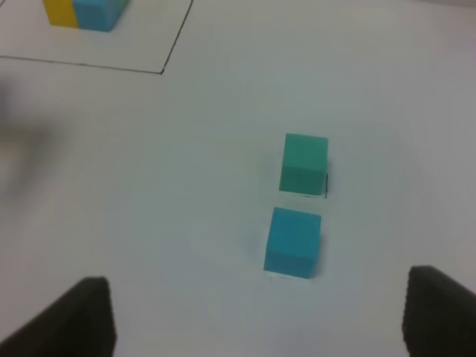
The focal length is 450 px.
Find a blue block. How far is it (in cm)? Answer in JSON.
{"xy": [292, 242], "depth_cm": 35.9}
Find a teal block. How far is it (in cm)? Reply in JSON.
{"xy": [303, 163], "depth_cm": 40.8}
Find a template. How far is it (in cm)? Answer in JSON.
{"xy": [82, 11], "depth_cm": 56.8}
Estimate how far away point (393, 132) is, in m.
0.487
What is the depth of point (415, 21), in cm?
62.1
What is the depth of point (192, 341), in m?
0.343
